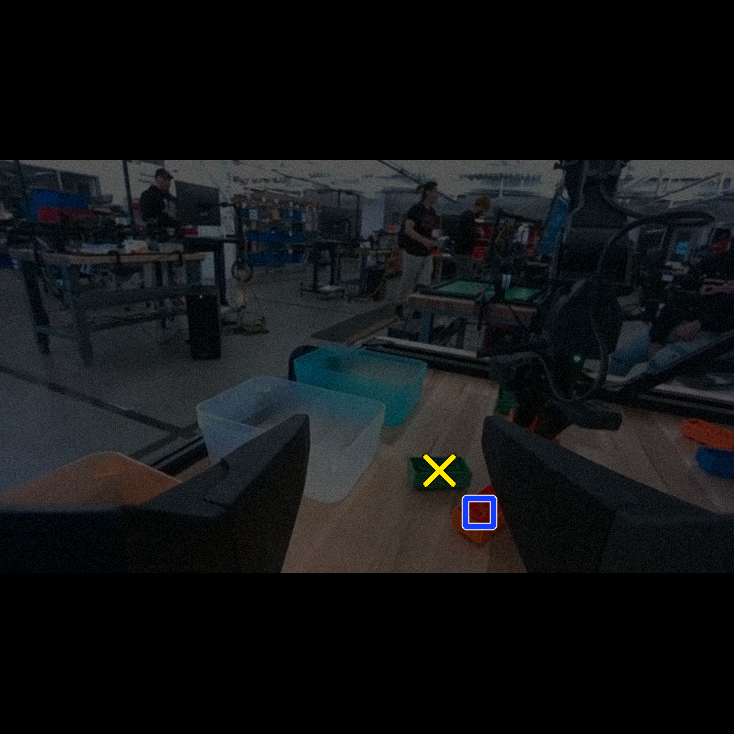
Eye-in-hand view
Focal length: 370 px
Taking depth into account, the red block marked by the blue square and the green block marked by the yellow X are 7cm apart.
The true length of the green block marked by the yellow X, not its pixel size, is 7cm.
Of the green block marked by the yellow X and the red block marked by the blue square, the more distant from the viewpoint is the green block.
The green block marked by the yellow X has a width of 4cm.
